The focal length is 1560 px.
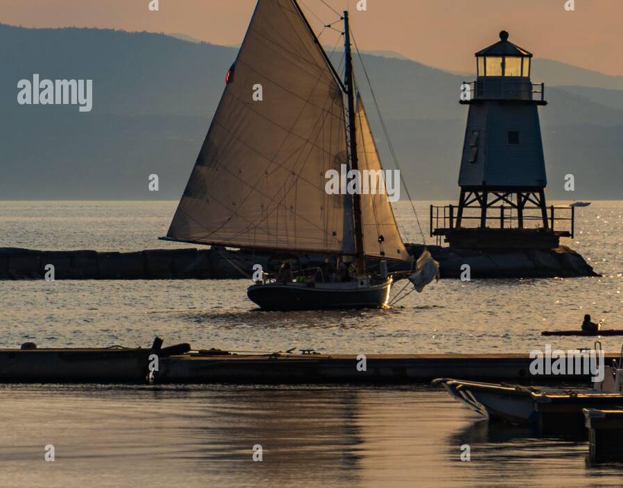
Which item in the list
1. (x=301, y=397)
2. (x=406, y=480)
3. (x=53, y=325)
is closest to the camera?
(x=406, y=480)

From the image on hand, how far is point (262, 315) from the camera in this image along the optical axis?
68550 millimetres

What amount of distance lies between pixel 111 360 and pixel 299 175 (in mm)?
29584

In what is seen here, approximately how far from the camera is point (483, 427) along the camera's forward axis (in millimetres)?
27495

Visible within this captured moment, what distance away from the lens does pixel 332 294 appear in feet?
223

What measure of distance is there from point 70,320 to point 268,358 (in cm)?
3475

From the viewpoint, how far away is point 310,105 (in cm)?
6313

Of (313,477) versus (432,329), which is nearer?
(313,477)

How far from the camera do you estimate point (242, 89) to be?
6277cm

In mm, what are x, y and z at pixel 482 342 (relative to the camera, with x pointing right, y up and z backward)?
(6326, -3651, -57588)

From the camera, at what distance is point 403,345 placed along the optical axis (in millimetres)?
54216

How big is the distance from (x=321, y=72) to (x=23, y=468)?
41.2 metres

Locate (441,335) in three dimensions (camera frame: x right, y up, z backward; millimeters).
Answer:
(4961, -3516, -59694)

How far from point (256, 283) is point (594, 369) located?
3943 cm

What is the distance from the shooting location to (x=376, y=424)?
90.6ft

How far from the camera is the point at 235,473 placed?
74.9 feet

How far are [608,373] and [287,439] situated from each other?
5.72 metres

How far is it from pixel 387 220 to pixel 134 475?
44360mm

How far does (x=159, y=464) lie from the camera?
23.6 metres

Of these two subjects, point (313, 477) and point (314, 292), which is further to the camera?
point (314, 292)

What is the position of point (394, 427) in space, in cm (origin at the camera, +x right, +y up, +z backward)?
(145, -320, -2731)

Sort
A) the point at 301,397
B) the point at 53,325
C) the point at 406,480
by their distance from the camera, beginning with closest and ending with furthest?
the point at 406,480
the point at 301,397
the point at 53,325

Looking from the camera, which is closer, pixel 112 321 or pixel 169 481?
pixel 169 481
